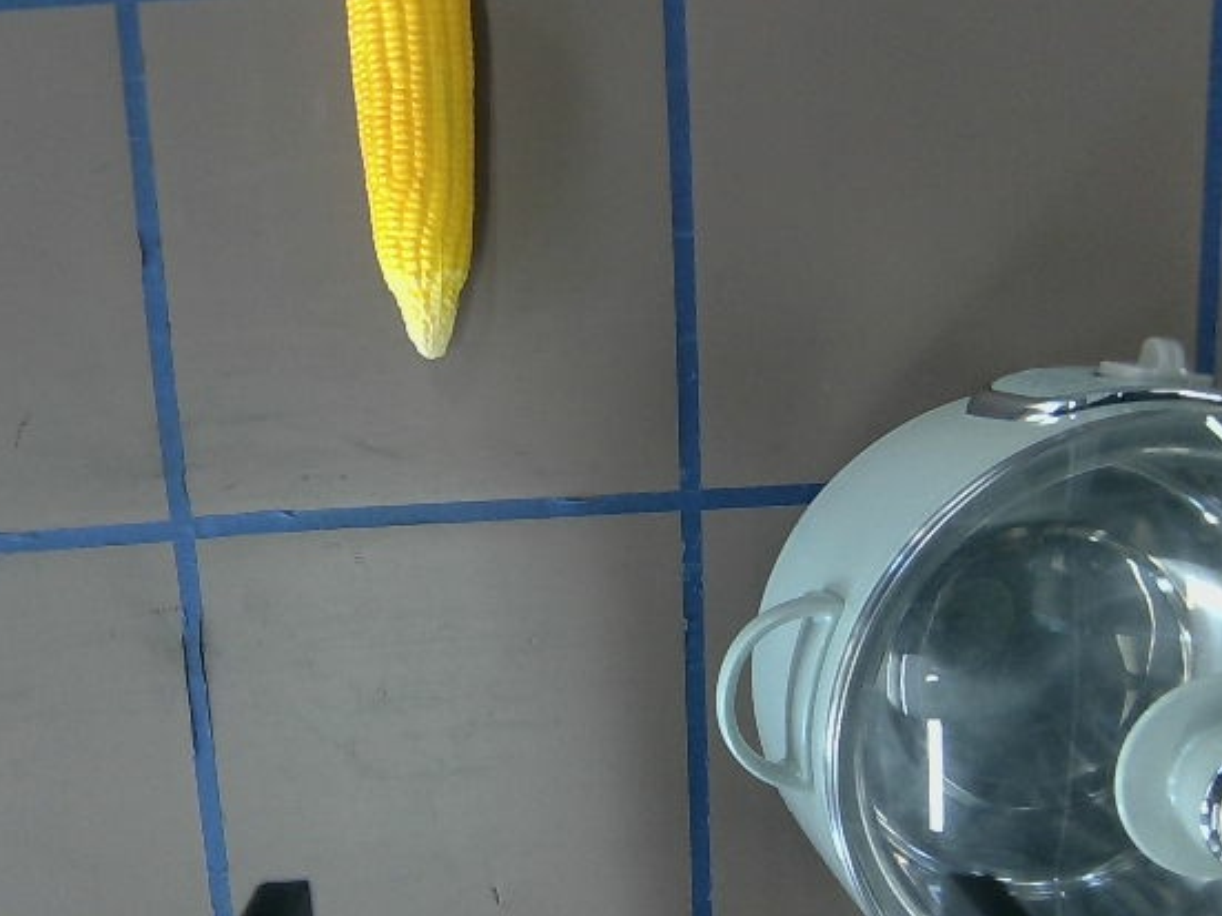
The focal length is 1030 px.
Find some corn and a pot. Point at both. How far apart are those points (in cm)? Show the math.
Corn: pixel (415, 149), depth ≈ 41.8 cm
Pot: pixel (863, 528), depth ≈ 38.4 cm
Gap across the image ≈ 23.1 cm
Depth gap = 41.8 - 38.4 = 3.4 cm
Distance = sqrt(gap across the image^2 + depth gap^2) = sqrt(23.1^2 + 3.4^2) = 23.3 cm
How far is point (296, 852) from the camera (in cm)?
50.7
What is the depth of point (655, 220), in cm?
46.3
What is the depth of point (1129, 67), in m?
0.453
